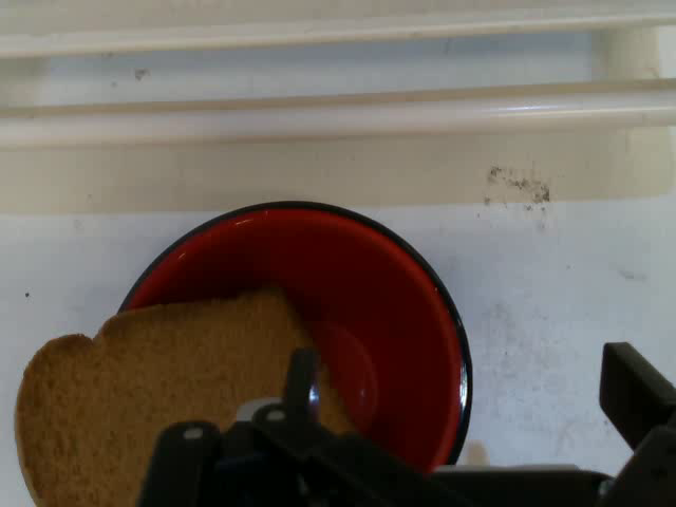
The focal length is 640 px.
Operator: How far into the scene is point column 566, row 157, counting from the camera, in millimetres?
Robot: Roughly 355 millimetres.
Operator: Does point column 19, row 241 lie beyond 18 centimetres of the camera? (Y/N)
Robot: Y
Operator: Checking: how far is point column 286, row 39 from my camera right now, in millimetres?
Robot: Roughly 261 millimetres from the viewpoint.
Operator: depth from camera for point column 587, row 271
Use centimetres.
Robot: The camera is 33.3 centimetres from point column 587, row 271.
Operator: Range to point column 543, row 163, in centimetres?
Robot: 35.5 centimetres or so.
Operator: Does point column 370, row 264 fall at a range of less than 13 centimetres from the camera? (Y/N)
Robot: N
